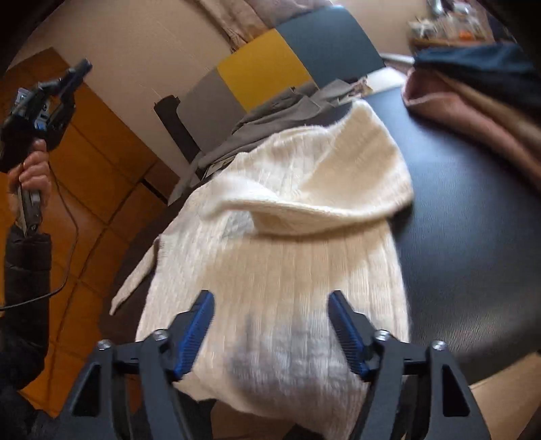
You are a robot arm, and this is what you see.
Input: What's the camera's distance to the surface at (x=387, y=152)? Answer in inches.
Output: 7.4 in
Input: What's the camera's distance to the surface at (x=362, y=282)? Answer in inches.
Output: 6.0 in
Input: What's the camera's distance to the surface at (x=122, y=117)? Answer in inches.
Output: 45.5 in
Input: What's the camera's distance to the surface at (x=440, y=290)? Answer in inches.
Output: 4.4 in
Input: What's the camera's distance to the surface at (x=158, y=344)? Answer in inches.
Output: 2.6 in
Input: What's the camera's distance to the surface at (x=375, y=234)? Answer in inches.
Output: 6.7 in
